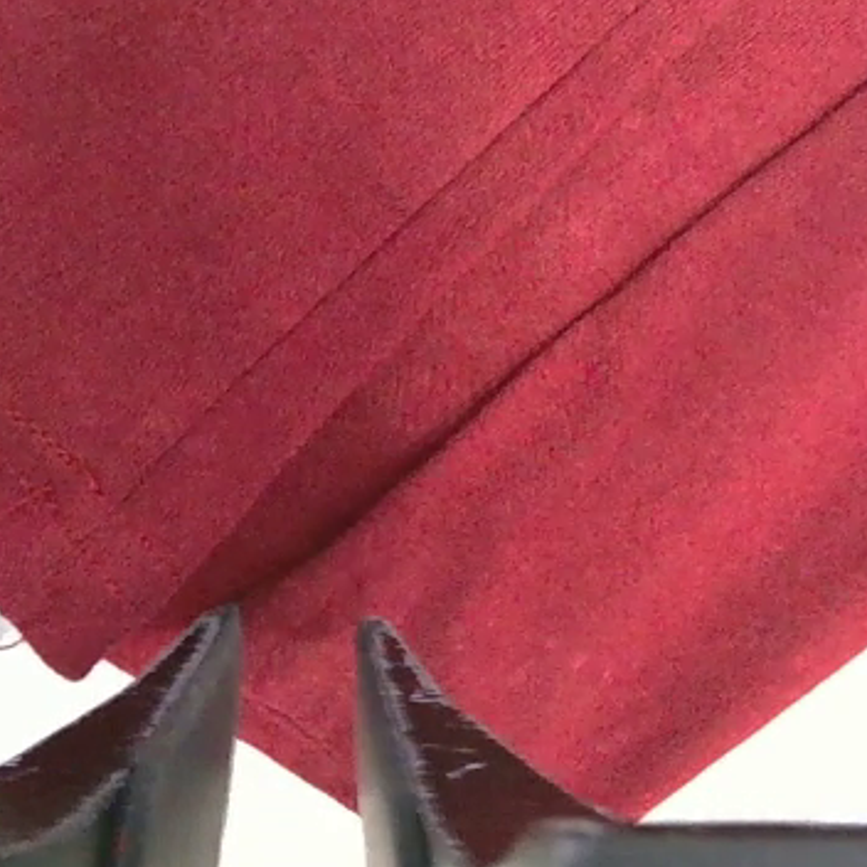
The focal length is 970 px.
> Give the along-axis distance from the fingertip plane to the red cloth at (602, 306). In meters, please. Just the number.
0.041
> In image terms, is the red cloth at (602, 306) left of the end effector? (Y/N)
N
